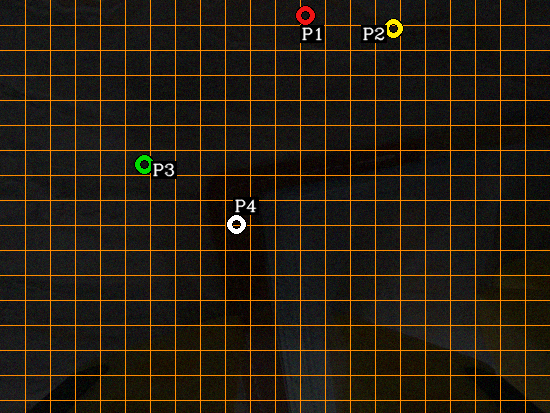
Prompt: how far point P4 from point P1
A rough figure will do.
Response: 5 cm

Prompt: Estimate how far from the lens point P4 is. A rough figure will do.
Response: 8 cm

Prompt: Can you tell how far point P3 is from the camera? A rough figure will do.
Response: 8 cm

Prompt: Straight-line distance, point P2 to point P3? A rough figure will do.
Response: 7 cm

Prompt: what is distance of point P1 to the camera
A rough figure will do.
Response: 8 cm

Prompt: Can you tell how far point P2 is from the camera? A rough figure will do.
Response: 8 cm

